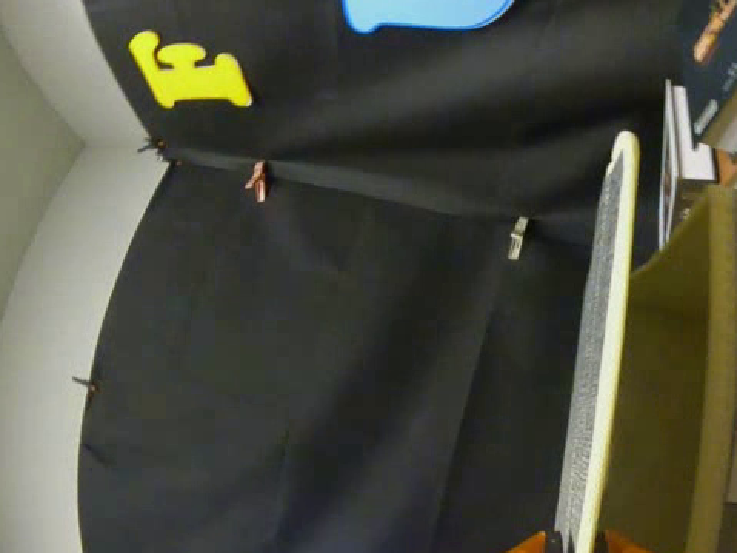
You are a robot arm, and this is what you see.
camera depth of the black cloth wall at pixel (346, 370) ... 1.16 metres.
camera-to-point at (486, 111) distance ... 0.91 metres.
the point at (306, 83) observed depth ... 1.02 metres.
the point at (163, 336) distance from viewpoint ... 1.38 metres.
